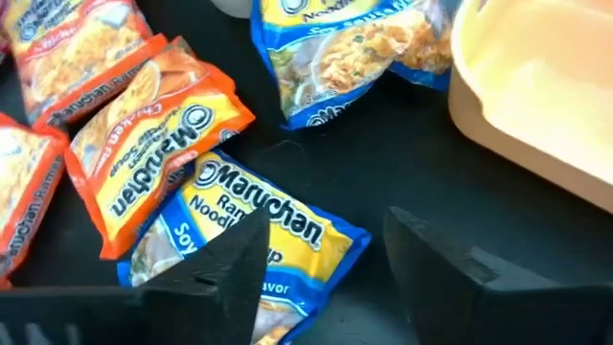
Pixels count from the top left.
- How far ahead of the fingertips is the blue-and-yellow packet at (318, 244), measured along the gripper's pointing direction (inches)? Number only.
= 2.4
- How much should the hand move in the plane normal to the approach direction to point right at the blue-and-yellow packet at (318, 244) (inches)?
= left by 0.1, down by 2.0
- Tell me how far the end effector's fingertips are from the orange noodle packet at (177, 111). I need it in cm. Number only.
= 15.0
